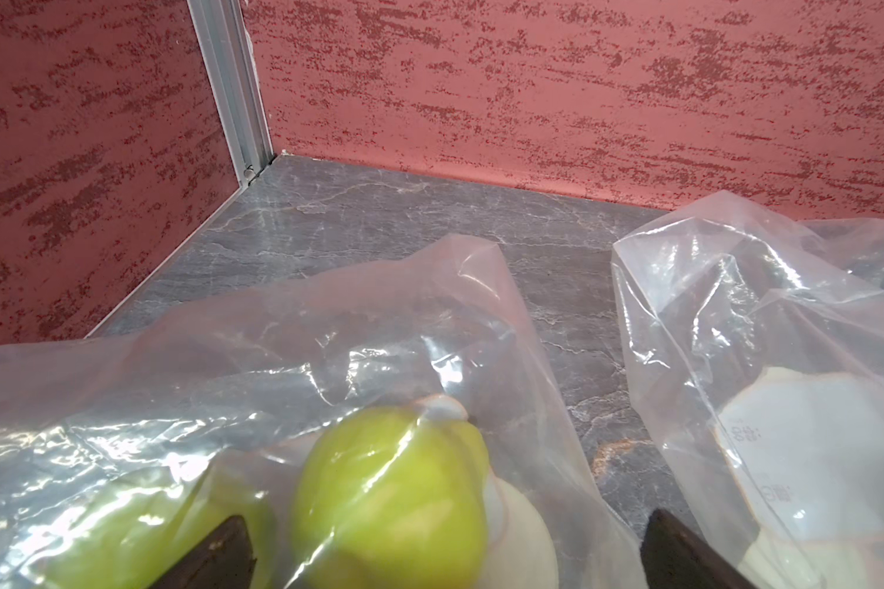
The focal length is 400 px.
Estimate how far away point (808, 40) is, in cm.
32.9
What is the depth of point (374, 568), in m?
0.127
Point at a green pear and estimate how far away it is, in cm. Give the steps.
Position in the image: (387, 521)
Endpoints: (291, 509), (487, 524)
Apparent size = √((487 - 291)² + (524 - 509)²) = 197 px
Physical size ≈ 6.9 cm
Depth = focal length · physical size / apparent size = 400 · 6.9 / 197 = 14.0 cm
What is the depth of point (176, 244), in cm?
37.3
